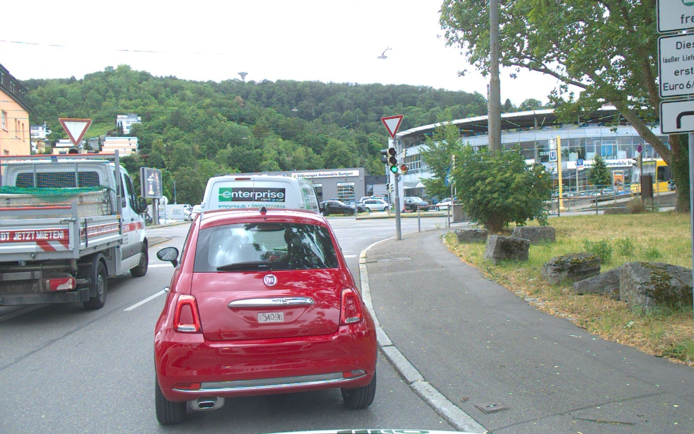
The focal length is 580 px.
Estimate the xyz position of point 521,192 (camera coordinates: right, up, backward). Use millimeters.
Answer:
(5075, 592, -17543)

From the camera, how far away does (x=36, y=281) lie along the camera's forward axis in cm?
762

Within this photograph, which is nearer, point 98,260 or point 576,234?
point 98,260

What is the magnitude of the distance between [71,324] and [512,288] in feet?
21.0

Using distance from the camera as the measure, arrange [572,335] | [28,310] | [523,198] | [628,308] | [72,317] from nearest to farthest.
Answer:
1. [572,335]
2. [628,308]
3. [72,317]
4. [28,310]
5. [523,198]

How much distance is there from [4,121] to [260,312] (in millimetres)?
53156

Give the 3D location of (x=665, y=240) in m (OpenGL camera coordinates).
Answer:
(7.26, -0.60, -13.53)

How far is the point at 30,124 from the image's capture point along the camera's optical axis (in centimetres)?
5887

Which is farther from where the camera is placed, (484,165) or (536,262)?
(484,165)

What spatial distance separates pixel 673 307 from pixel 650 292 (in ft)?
0.99

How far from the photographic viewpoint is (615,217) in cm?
2306

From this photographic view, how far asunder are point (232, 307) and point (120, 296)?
22.3 ft

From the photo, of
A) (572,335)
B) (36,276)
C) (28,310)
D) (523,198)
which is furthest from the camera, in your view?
(523,198)

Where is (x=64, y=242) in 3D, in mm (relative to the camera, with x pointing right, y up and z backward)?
(-3666, -356, -7412)

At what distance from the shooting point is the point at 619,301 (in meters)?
7.48

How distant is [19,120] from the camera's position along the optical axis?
54.3m

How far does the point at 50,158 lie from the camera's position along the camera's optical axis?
9791 millimetres

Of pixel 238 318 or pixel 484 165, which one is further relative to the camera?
pixel 484 165

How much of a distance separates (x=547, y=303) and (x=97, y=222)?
649 cm

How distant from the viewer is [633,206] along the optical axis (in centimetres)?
2765

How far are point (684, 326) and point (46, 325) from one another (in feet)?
24.9

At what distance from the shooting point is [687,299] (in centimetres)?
645

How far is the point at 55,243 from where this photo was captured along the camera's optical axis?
7377 mm
